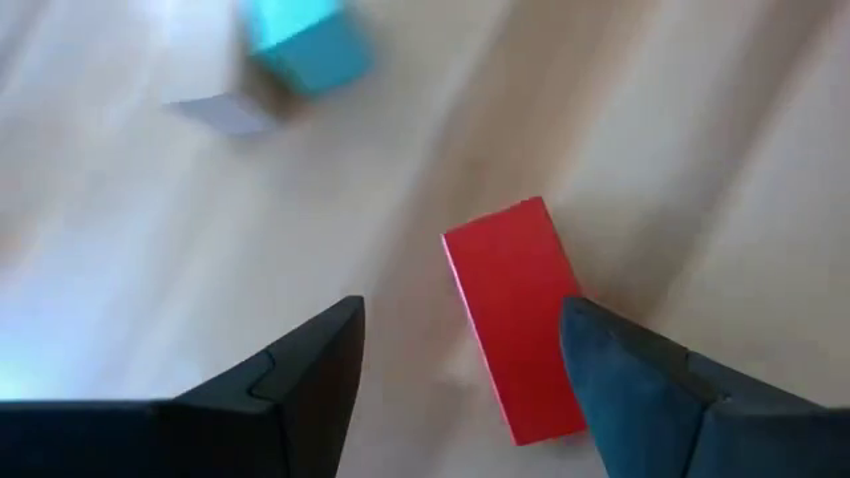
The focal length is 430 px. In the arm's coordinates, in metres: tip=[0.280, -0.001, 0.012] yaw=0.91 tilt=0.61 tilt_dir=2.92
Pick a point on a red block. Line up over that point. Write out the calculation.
Red block: pixel (509, 260)
Spot straight below the gripper: (473, 318)
Gap right in the image ≈ 0.010 m
Gap up in the image ≈ 0.015 m
Image right, in the arm's axes = (cos(yaw), sin(yaw)) = (cos(0.91), sin(0.91)) = (0.614, 0.790)
Image up, in the arm's axes = (-sin(yaw), cos(yaw)) = (-0.790, 0.614)
Move = gap right * image right + gap up * image up = 0.010 * (0.614, 0.790) + 0.015 * (-0.790, 0.614) = (-0.006, 0.017) m
Goal = tip + move = (0.280, -0.001) + (-0.006, 0.017) = (0.274, 0.016) m
Distance to move = sqrt((-0.006)^2 + 0.017^2) = 0.018 m
Lined up to begin with (within 0.02 m)? 0.018 < 0.02, so yes
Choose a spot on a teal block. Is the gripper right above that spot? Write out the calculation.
Teal block: pixel (308, 40)
Spot straight below the gripper: (473, 318)
Gap right in the image ≈ -0.049 m
Gap up in the image ≈ 0.087 m
Image right, in the arm's axes = (cos(yaw), sin(yaw)) = (cos(0.91), sin(0.91)) = (0.614, 0.790)
Image up, in the arm's axes = (-sin(yaw), cos(yaw)) = (-0.790, 0.614)
Move = gap right * image right + gap up * image up = -0.049 * (0.614, 0.790) + 0.087 * (-0.790, 0.614) = (-0.099, 0.015) m
Goal = tip + move = (0.280, -0.001) + (-0.099, 0.015) = (0.181, 0.014) m
Distance to move = sqrt((-0.099)^2 + 0.015^2) = 0.100 m
Lined up (within 0.02 m)? 0.100 >= 0.02, so no
